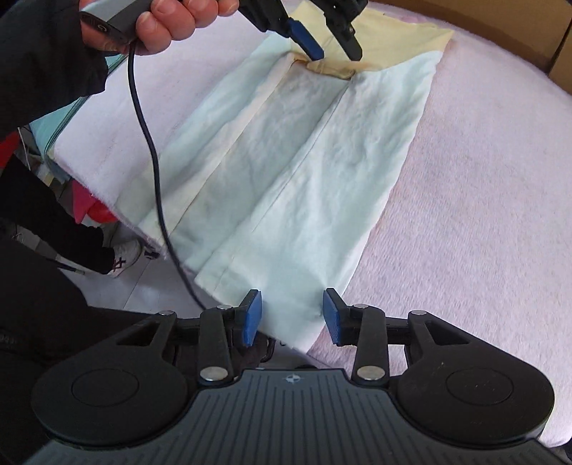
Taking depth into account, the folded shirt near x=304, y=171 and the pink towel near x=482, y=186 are 0.15 meters apart.
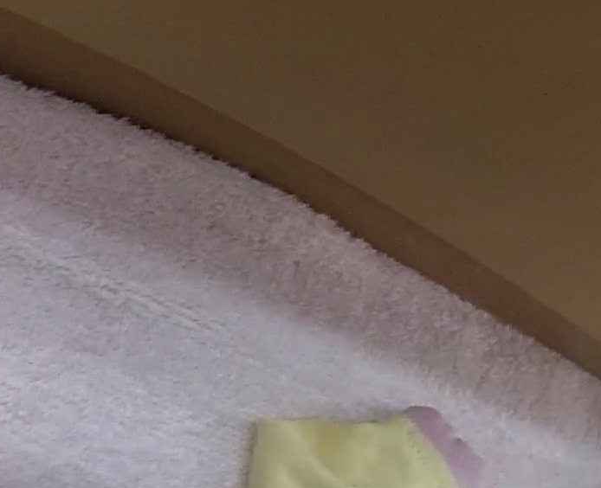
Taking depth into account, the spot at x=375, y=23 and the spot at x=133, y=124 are 0.08 meters apart.
